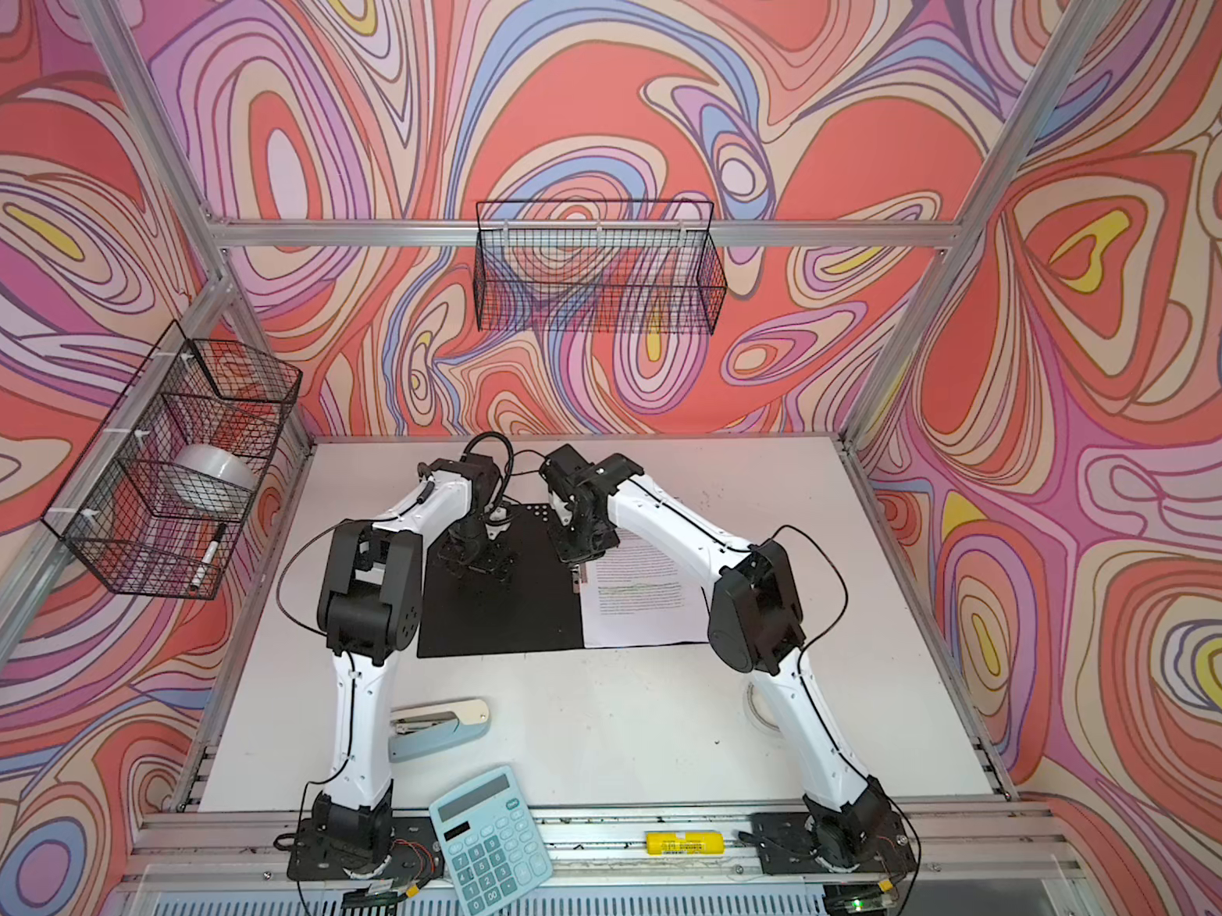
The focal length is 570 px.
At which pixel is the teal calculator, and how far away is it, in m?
(494, 853), 0.723 m
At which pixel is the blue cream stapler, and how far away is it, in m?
(423, 730), 0.819 m
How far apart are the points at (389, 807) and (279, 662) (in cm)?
35.9
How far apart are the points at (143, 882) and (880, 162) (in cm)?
144.1
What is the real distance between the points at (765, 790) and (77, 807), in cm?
86.7
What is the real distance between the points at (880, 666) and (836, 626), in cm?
41.0
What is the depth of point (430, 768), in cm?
82.9
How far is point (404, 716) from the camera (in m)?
0.83
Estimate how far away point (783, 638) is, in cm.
62.9
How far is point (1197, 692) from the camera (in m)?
0.60
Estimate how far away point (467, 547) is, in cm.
88.5
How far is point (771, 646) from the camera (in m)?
0.62
